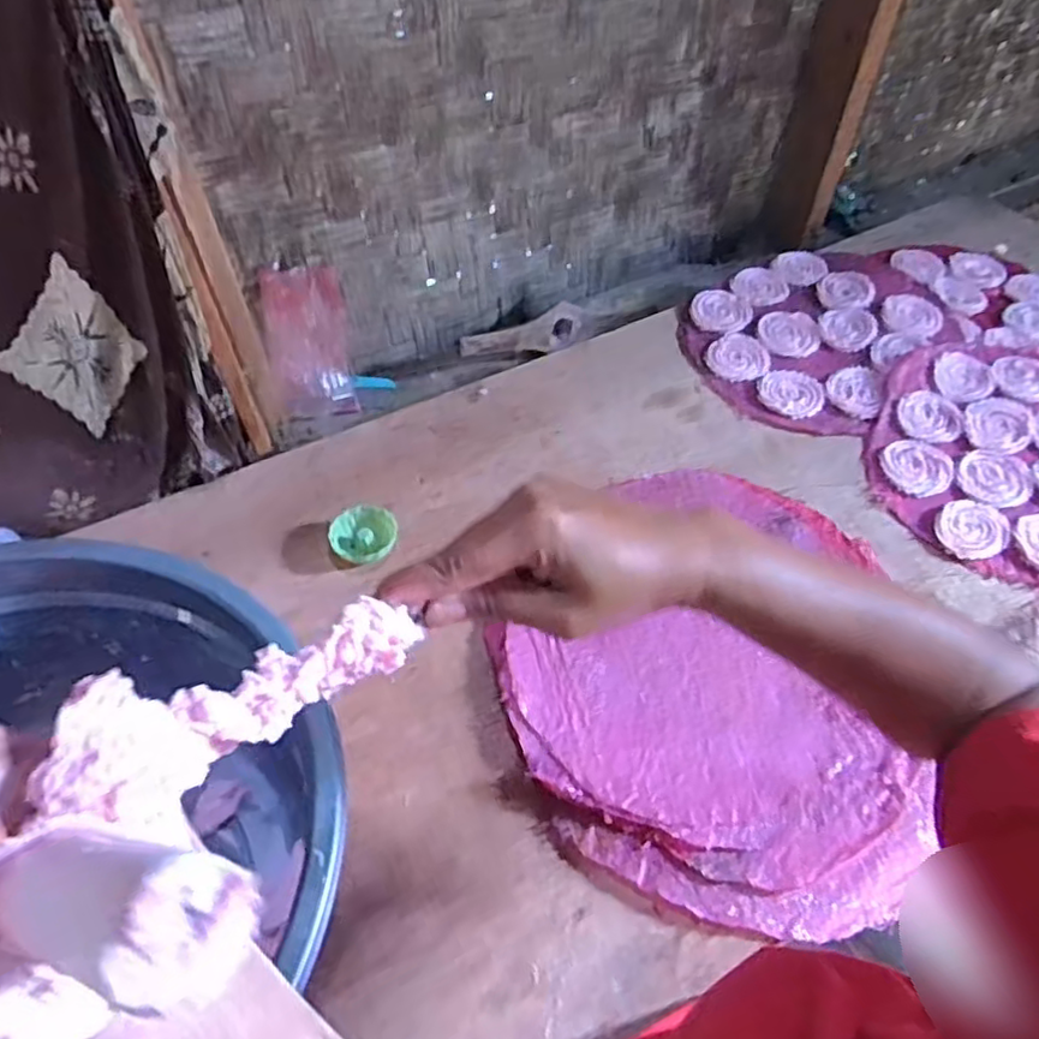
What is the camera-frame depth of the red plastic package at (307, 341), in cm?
90.4
